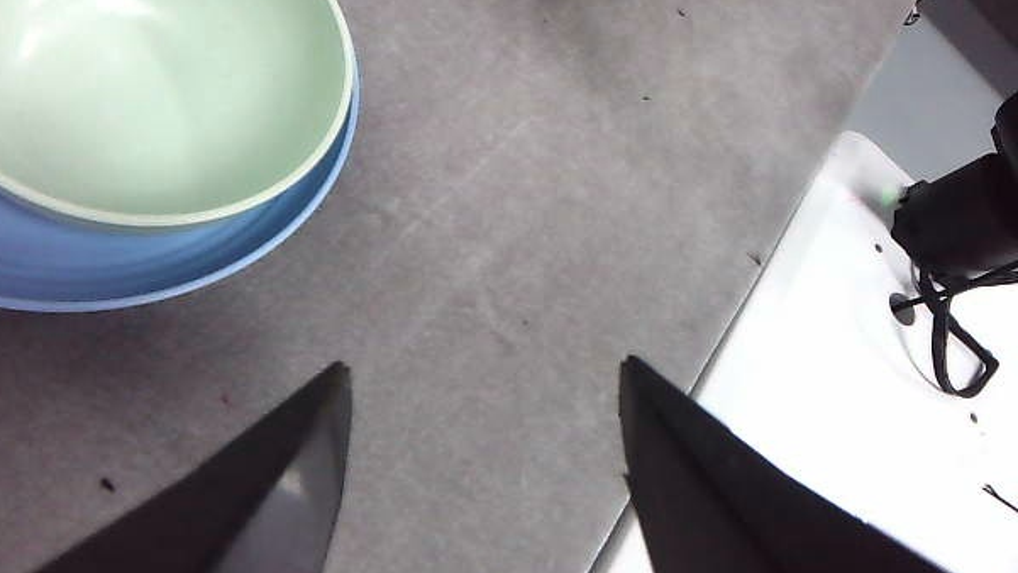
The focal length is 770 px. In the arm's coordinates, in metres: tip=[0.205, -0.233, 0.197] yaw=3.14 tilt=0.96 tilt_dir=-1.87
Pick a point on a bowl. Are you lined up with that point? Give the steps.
Bowl: at (129, 34)
Spot straight below the gripper: (295, 536)
Offset right in the image: about -0.089 m
Offset up in the image: about 0.168 m
Image right, in the arm's axes = (cos(yaw), sin(yaw)) = (cos(3.14), sin(3.14)) = (-1.000, 0.002)
Image up, in the arm's axes = (-sin(yaw), cos(yaw)) = (-0.002, -1.000)
Move = offset right * image right + offset up * image up = -0.089 * (-1.000, 0.002) + 0.168 * (-0.002, -1.000) = (0.089, -0.168) m
New position = tip + move = (0.205, -0.233) + (0.089, -0.168) = (0.294, -0.401) m
Length of the move = sqrt(0.089^2 + (-0.168)^2) = 0.190 m
Lined up (within 0.02 m)? 0.190 >= 0.02, so no
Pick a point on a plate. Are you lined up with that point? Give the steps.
Plate: at (36, 256)
Spot straight below the gripper: (295, 536)
Offset right in the image: about -0.094 m
Offset up in the image: about 0.069 m
Image right, in the arm's axes = (cos(yaw), sin(yaw)) = (cos(3.14), sin(3.14)) = (-1.000, 0.002)
Image up, in the arm's axes = (-sin(yaw), cos(yaw)) = (-0.002, -1.000)
Move = offset right * image right + offset up * image up = -0.094 * (-1.000, 0.002) + 0.069 * (-0.002, -1.000) = (0.094, -0.069) m
New position = tip + move = (0.205, -0.233) + (0.094, -0.069) = (0.299, -0.302) m
Length of the move = sqrt(0.094^2 + (-0.069)^2) = 0.117 m
Lined up (within 0.02 m)? 0.117 >= 0.02, so no
